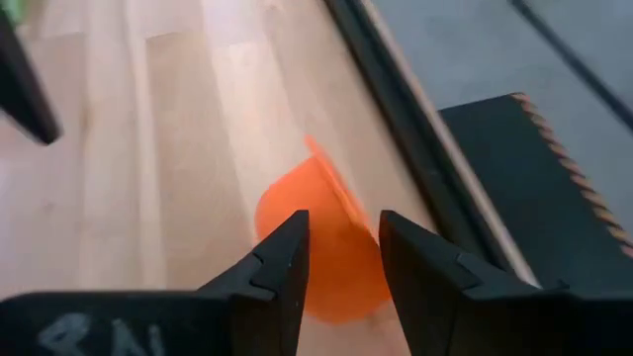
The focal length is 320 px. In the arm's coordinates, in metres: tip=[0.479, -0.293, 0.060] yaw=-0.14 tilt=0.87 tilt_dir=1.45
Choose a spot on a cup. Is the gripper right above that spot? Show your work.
Cup: pixel (326, 251)
Spot straight below the gripper: (345, 231)
Error right in the picture ~ -0.006 m
Error up in the picture ~ -0.006 m
Picture right, in the arm's axes = (cos(yaw), sin(yaw)) = (cos(-0.14), sin(-0.14)) = (0.990, -0.140)
Picture up, in the arm's axes = (-sin(yaw), cos(yaw)) = (0.140, 0.990)
Move = error right * picture right + error up * picture up = -0.006 * (0.990, -0.140) + (-0.006) * (0.140, 0.990) = (-0.007, -0.005) m
Target = tip + move = (0.479, -0.293) + (-0.007, -0.005) = (0.472, -0.298) m
Length of the move = sqrt((-0.007)**2 + (-0.005)**2) = 0.009 m
Lined up (within 0.02 m)? 0.009 < 0.02, so yes
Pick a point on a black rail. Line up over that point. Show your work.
Black rail: pixel (397, 109)
Spot straight below the gripper: (345, 231)
Error right in the picture ~ 0.038 m
Error up in the picture ~ 0.094 m
Picture right, in the arm's axes = (cos(yaw), sin(yaw)) = (cos(-0.14), sin(-0.14)) = (0.990, -0.140)
Picture up, in the arm's axes = (-sin(yaw), cos(yaw)) = (0.140, 0.990)
Move = error right * picture right + error up * picture up = 0.038 * (0.990, -0.140) + 0.094 * (0.140, 0.990) = (0.051, 0.088) m
Target = tip + move = (0.479, -0.293) + (0.051, 0.088) = (0.530, -0.205) m
Length of the move = sqrt(0.051**2 + 0.088**2) = 0.102 m
Already lined up (within 0.02 m)? 0.102 >= 0.02, so no
